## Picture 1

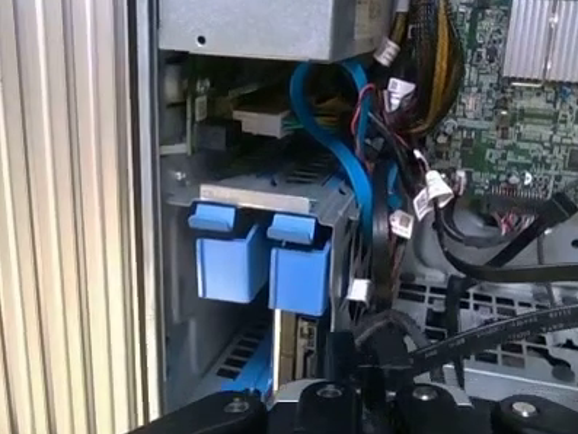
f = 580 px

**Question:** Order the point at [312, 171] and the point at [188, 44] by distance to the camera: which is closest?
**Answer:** The point at [188, 44].

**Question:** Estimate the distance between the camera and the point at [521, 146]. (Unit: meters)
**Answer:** 0.310 meters.

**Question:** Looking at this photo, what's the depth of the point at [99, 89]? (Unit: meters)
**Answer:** 0.396 meters.

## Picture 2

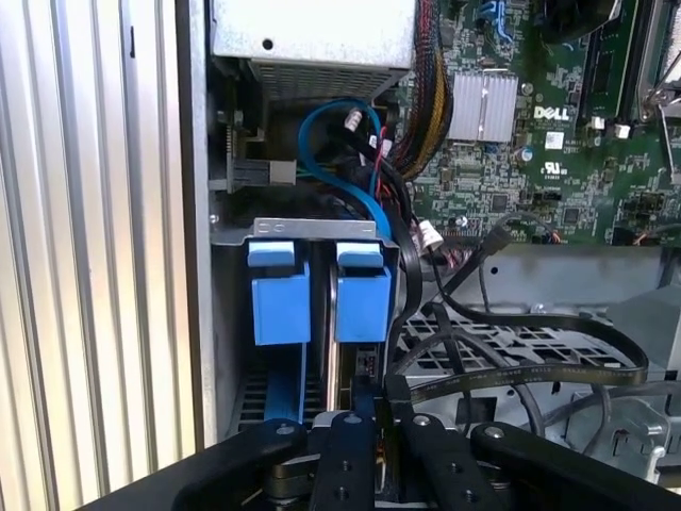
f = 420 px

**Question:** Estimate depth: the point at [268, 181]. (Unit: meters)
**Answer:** 0.161 meters.

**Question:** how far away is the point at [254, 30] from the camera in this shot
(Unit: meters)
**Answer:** 0.125 meters.

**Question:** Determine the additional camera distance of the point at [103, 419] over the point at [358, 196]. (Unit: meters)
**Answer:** 0.120 meters.

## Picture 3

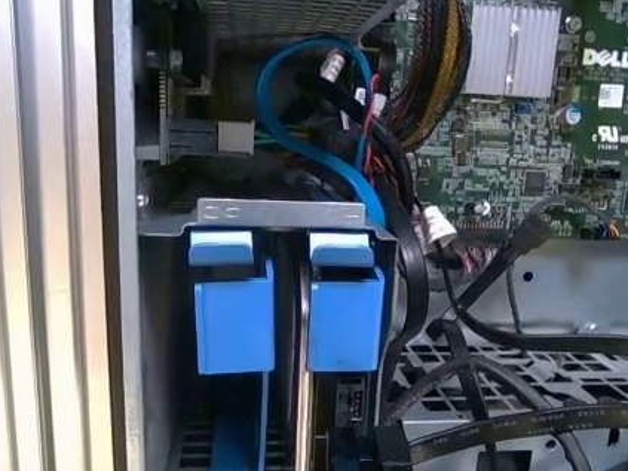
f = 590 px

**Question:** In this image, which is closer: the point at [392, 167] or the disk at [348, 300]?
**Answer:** The disk at [348, 300].

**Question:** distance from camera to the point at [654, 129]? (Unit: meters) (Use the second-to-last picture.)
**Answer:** 0.298 meters.

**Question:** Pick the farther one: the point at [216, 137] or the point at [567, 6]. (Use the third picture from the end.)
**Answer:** The point at [567, 6].

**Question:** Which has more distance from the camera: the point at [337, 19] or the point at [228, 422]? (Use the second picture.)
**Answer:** The point at [228, 422].

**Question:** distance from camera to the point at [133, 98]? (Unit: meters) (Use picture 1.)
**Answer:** 0.205 meters.

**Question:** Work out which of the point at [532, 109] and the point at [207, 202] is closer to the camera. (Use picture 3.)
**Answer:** The point at [207, 202].

